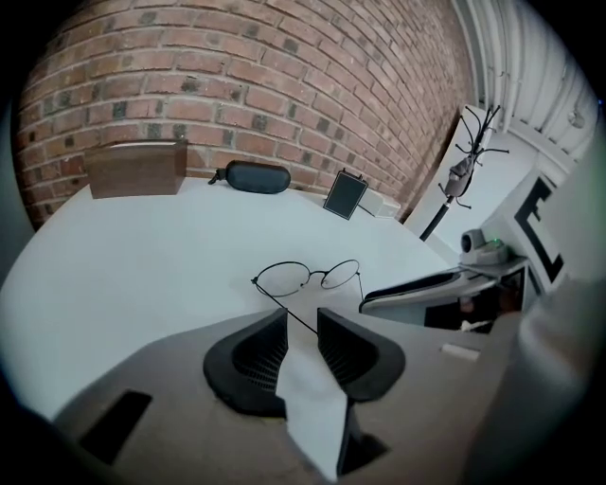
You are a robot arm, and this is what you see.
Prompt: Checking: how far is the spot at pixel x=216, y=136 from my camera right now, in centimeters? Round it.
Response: 28

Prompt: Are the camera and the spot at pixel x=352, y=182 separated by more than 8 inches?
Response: yep

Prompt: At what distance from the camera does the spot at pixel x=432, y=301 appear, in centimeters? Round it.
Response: 7

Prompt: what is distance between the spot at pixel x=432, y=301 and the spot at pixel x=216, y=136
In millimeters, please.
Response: 473

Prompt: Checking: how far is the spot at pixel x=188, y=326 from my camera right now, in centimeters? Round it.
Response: 9

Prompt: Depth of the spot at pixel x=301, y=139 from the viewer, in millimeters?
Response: 388

